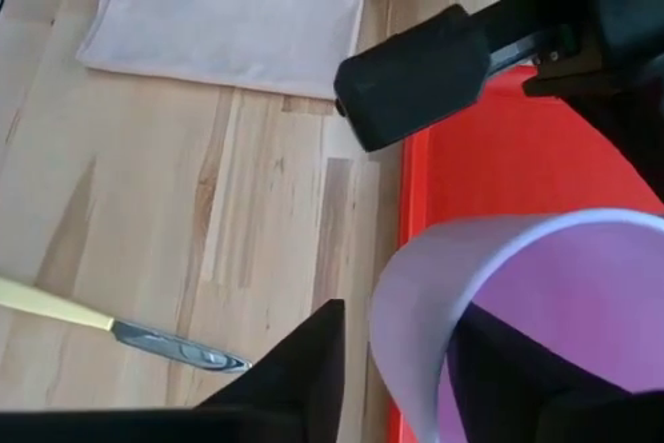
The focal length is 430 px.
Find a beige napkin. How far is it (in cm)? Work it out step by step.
Location: (271, 46)
Opposite edges: (80, 49), (352, 49)
Size in the image = 352 − 80 = 272 px
True size ≈ 24.2 cm
Distance = focal length × true size / size in the image = 430 × 24.2 / 272 = 38.3 cm
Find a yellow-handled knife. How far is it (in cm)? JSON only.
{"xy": [4, 292], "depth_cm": 31.6}
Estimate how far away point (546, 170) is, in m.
0.357
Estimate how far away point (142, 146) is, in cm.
35.8
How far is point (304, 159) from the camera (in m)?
0.358
